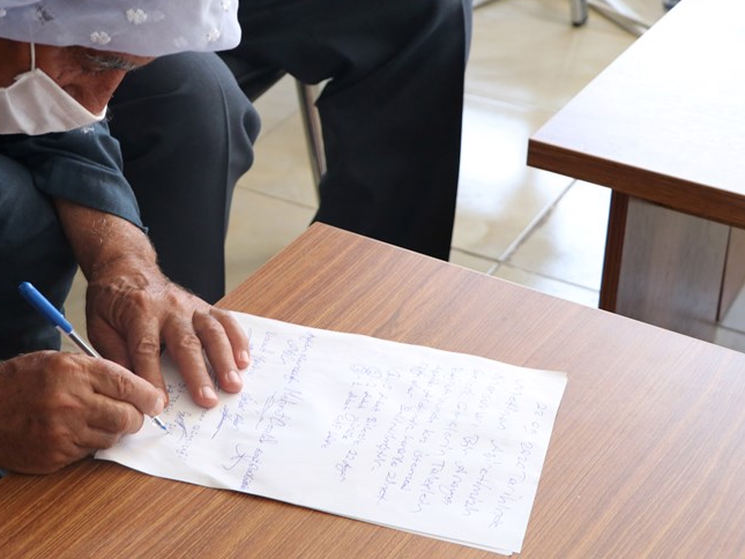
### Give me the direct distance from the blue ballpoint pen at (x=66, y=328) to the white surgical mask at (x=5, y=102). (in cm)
approx. 15.8cm

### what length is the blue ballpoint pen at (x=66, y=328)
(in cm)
approx. 13.7cm

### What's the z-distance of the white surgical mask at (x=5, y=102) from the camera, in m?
approx. 1.335m

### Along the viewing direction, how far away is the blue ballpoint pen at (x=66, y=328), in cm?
approx. 131.2cm

